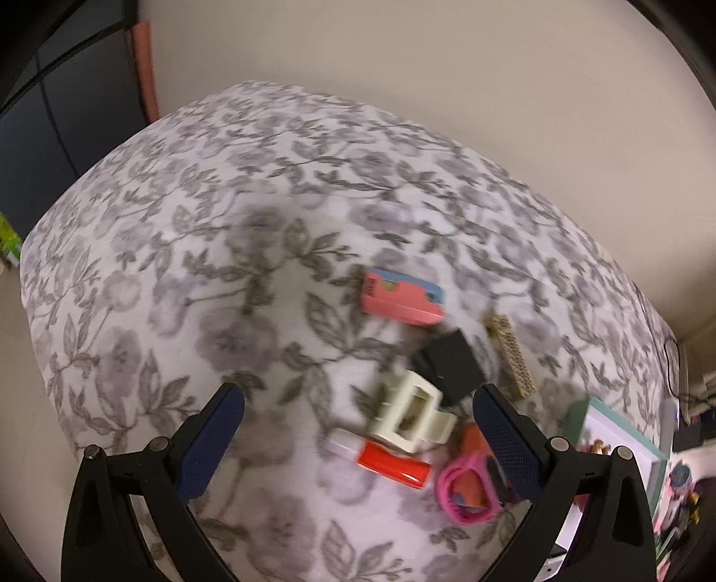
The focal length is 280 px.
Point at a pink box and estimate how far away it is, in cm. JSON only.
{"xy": [401, 298], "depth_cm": 22.5}
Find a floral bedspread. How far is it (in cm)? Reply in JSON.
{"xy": [188, 251], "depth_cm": 24.4}
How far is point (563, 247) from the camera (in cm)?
32.5
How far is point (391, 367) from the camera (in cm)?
21.9
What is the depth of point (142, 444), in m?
0.156
